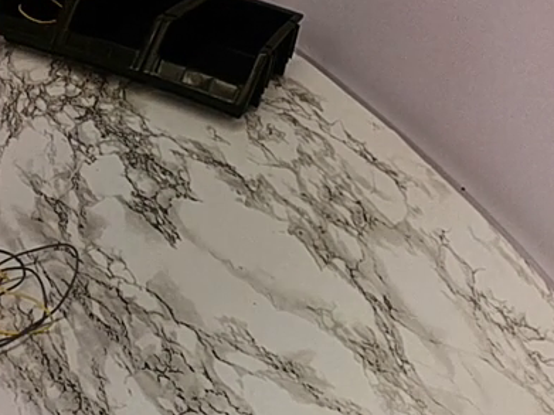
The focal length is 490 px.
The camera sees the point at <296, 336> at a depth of 0.347 m.
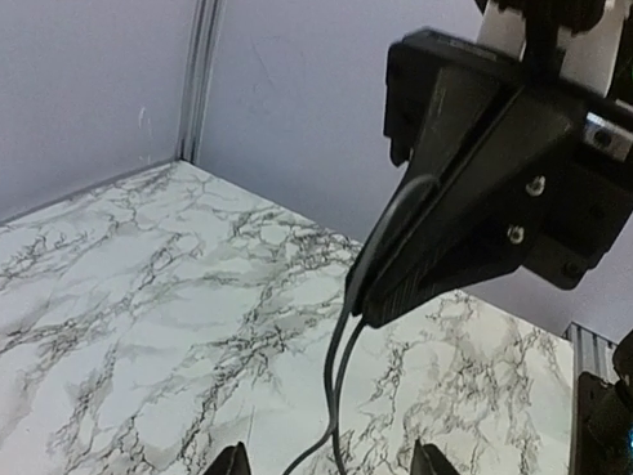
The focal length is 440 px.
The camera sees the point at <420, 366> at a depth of 0.432 m.
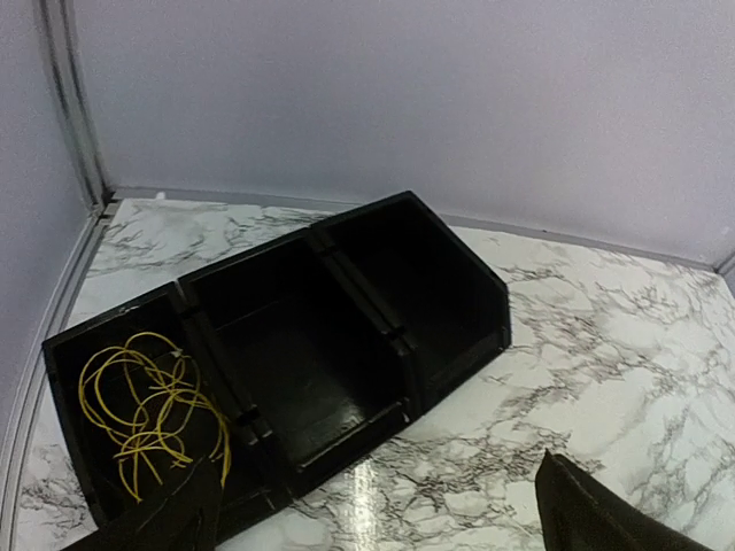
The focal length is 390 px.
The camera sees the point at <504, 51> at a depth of 0.337 m.
